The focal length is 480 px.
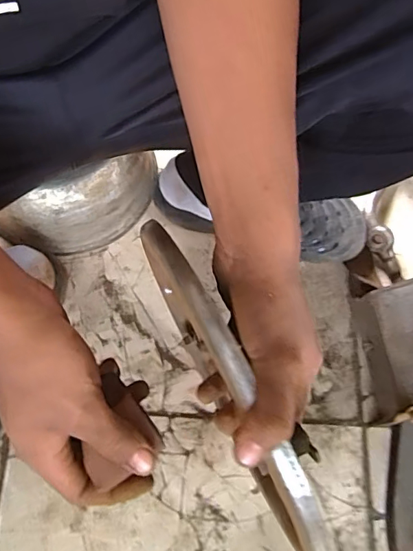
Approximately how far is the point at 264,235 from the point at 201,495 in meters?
0.366

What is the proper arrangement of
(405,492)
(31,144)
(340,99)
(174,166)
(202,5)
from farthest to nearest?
1. (174,166)
2. (405,492)
3. (31,144)
4. (340,99)
5. (202,5)

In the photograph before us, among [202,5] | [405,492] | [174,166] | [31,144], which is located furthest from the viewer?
[174,166]

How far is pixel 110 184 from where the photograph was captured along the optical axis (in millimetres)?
515

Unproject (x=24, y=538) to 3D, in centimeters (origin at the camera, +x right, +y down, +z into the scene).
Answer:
(-18.9, 27.0, 51.0)

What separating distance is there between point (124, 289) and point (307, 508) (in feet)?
1.222

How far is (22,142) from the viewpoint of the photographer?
1.150ft

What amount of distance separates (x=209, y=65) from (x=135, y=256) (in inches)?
14.21

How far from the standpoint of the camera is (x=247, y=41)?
0.262 metres

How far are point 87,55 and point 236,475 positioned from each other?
17.71 inches

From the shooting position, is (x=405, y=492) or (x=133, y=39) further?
(x=405, y=492)

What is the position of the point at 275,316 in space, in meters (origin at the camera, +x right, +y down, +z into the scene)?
(0.039, 0.023, 0.275)

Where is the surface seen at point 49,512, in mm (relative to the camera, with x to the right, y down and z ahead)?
(-166, 249, 520)

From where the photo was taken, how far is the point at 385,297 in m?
0.553

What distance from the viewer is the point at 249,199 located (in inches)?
11.18

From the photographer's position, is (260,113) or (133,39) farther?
(133,39)

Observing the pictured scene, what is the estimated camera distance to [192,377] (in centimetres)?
57.0

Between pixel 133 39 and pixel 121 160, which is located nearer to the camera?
pixel 133 39

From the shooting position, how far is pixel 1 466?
0.529 meters

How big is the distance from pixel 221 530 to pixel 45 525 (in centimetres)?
18.4

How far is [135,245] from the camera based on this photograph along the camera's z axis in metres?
0.609

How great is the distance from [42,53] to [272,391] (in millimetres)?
258

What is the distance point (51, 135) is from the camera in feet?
1.164
